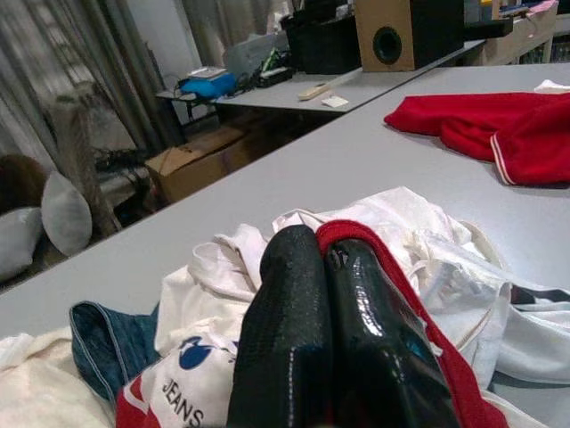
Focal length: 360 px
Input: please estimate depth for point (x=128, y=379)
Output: 0.271 meters
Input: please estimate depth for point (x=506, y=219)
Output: 0.433 meters
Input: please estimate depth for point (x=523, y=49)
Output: 1.423 meters
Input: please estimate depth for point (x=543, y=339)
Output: 0.254 meters
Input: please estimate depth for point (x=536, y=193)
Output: 0.461 meters
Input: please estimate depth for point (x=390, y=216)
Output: 0.434 meters
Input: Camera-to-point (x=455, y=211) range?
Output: 0.469 meters
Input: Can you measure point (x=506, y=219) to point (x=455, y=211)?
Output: 0.058 meters
